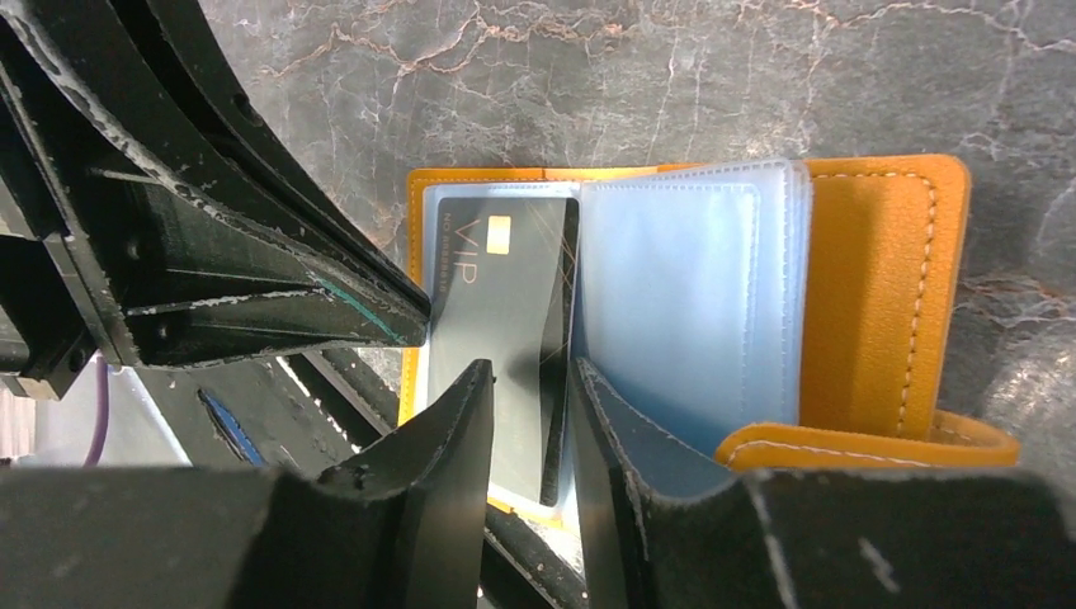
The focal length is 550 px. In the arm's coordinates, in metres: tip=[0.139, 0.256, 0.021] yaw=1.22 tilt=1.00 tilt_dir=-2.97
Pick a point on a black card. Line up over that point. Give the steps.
Black card: at (505, 237)
Going straight down, the gripper lands at: (535, 368)
Error right in the image ≈ -0.012 m
Error up in the image ≈ 0.036 m
Image right, in the arm's axes = (cos(yaw), sin(yaw)) = (cos(1.22), sin(1.22)) = (0.344, 0.939)
Image up, in the arm's axes = (-sin(yaw), cos(yaw)) = (-0.939, 0.344)
Move = error right × image right + error up × image up = -0.012 × (0.344, 0.939) + 0.036 × (-0.939, 0.344) = (-0.038, 0.001) m
Goal = tip + move = (0.139, 0.256) + (-0.038, 0.001) = (0.101, 0.257) m
Length of the move = √((-0.038)² + 0.001²) = 0.038 m
Lined up before the move (within 0.02 m)? 0.038 ≥ 0.02, so no
